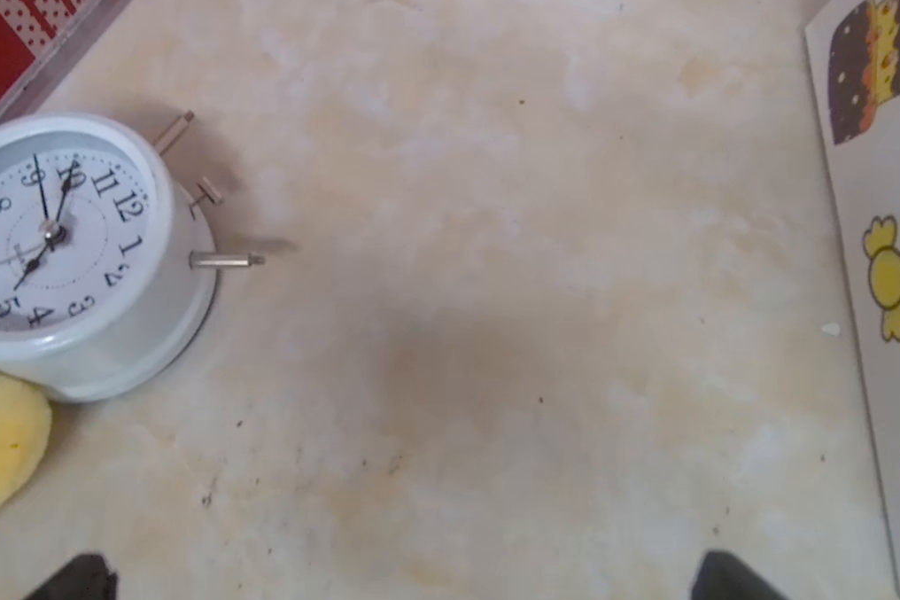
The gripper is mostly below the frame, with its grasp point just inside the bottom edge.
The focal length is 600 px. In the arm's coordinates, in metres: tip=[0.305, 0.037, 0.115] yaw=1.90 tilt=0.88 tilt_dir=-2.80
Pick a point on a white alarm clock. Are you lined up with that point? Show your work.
White alarm clock: pixel (53, 260)
Where the gripper would land if lowered vertically: (401, 564)
Gap right in the image ~ -0.112 m
Gap up in the image ~ 0.085 m
Image right, in the arm's axes = (cos(yaw), sin(yaw)) = (cos(1.90), sin(1.90)) = (-0.323, 0.946)
Image up, in the arm's axes = (-sin(yaw), cos(yaw)) = (-0.946, -0.323)
Move = gap right * image right + gap up * image up = -0.112 * (-0.323, 0.946) + 0.085 * (-0.946, -0.323) = (-0.044, -0.133) m
Goal = tip + move = (0.305, 0.037) + (-0.044, -0.133) = (0.261, -0.096) m
Distance to move = sqrt((-0.044)**2 + (-0.133)**2) = 0.140 m
Lined up (within 0.02 m)? 0.140 >= 0.02, so no
